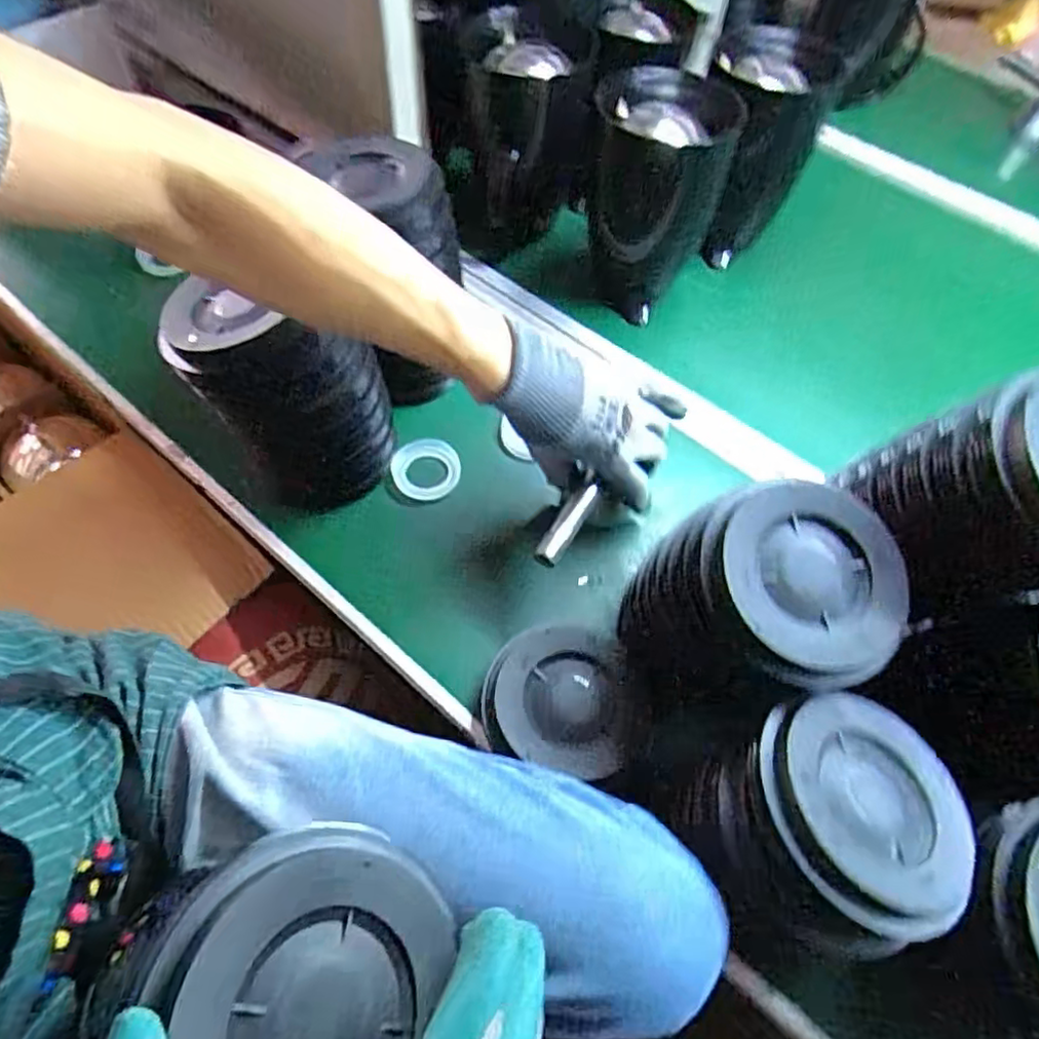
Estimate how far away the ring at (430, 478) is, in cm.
58.9
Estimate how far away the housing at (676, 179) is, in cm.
69.3
